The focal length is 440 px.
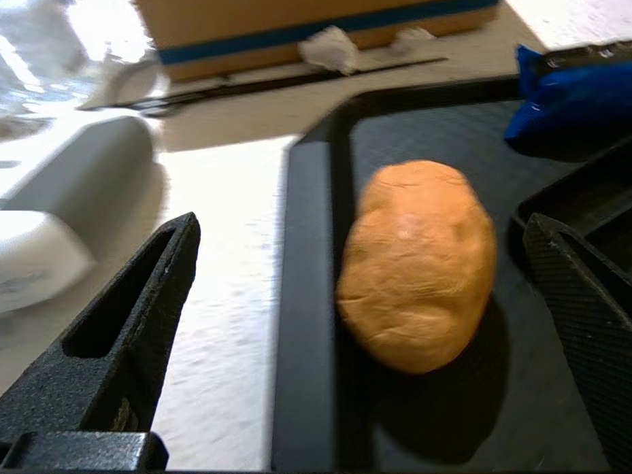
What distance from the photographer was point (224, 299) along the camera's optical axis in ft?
0.774

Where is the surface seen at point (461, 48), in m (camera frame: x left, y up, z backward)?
(-0.114, 0.148, -0.342)

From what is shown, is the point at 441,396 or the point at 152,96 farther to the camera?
the point at 152,96

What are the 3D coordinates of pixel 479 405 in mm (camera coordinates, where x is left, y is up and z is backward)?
(-66, -68, -176)

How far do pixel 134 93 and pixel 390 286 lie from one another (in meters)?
0.316

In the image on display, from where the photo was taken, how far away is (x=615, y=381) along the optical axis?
83mm

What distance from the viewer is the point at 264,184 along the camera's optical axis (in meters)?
0.284

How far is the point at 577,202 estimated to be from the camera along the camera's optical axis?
0.228 meters

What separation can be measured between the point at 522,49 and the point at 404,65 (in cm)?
9.7

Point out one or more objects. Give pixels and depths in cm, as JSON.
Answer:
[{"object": "blue packet", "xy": [612, 88], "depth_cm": 23.7}, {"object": "black tray", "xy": [305, 300], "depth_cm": 19.2}]

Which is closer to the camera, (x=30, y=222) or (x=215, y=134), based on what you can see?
(x=30, y=222)

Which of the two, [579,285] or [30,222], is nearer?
[579,285]

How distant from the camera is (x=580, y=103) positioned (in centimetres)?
24.2

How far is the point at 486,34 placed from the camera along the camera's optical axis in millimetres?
349

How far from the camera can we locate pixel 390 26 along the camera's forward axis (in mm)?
347

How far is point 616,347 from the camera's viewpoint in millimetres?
83

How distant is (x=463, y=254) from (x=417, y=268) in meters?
0.019

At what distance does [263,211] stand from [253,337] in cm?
8.2
